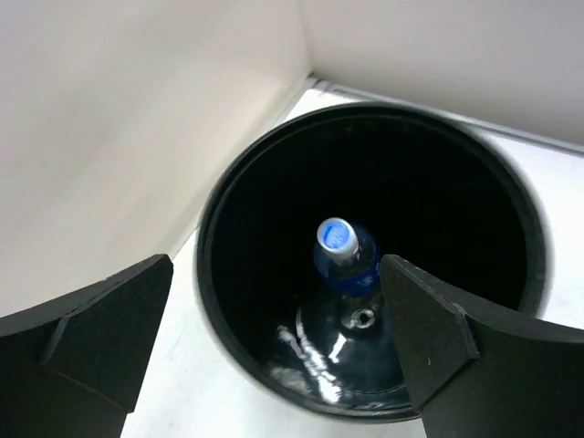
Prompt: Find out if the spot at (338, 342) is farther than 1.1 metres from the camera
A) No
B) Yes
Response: A

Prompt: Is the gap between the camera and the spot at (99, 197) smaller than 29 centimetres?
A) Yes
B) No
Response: B

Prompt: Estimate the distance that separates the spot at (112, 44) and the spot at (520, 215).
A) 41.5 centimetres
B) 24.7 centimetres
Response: A

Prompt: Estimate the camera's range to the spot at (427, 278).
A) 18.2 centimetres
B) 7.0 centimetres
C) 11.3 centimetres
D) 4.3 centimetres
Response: C

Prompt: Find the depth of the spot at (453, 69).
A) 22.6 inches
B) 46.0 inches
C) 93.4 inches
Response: A

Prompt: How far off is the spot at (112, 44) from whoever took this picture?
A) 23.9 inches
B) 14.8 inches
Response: B

